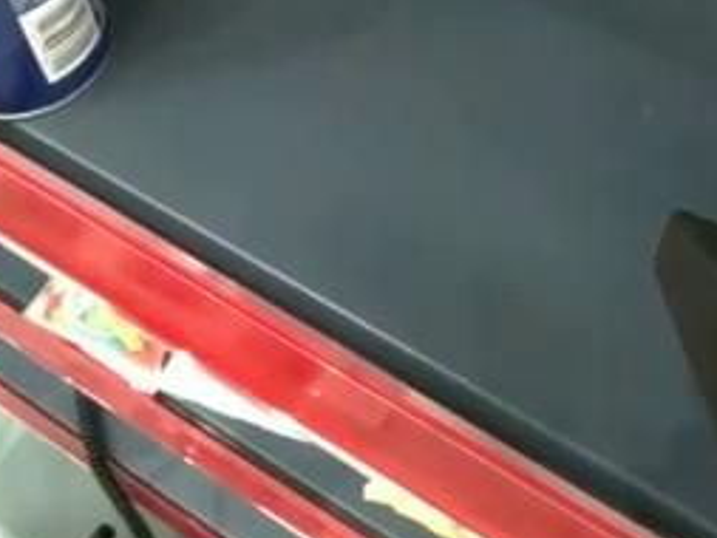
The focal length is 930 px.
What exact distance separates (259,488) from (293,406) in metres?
0.422

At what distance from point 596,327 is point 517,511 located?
58 mm

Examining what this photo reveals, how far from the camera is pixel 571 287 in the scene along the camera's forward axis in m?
0.286

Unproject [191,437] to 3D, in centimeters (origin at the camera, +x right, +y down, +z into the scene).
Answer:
(-12.9, 12.9, 69.5)

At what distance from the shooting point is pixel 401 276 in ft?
0.935

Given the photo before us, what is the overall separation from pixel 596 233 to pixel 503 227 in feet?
0.090

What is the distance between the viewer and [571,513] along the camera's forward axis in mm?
269

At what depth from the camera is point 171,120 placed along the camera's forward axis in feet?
1.003

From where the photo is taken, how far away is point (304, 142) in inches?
11.95

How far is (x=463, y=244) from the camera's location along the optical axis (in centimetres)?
29.0

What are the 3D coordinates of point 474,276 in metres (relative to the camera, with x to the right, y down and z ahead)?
(0.033, 0.002, 0.286)

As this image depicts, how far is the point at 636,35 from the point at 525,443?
145mm

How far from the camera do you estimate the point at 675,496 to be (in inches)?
10.31

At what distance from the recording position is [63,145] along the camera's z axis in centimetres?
30.2

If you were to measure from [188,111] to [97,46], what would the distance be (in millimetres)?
38

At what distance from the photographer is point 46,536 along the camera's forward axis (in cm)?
113.4

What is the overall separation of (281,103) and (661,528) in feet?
0.560

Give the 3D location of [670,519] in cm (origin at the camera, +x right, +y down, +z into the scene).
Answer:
(8.2, 6.7, 26.1)
